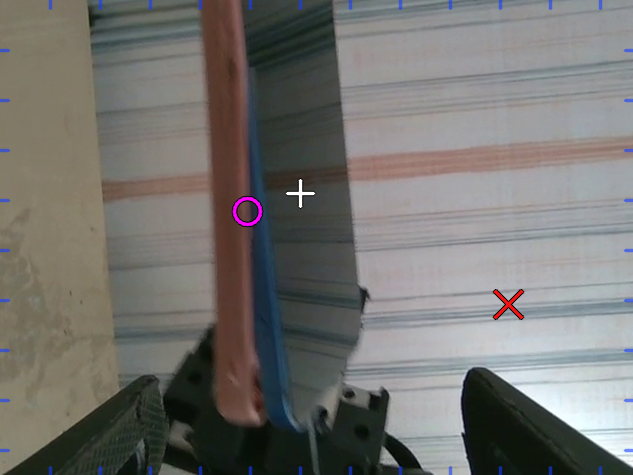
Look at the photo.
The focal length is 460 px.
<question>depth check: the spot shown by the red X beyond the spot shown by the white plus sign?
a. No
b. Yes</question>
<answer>b. Yes</answer>
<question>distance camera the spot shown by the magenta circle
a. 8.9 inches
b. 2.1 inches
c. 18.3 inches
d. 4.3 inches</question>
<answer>d. 4.3 inches</answer>
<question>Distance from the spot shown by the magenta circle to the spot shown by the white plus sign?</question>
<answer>0.5 inches</answer>
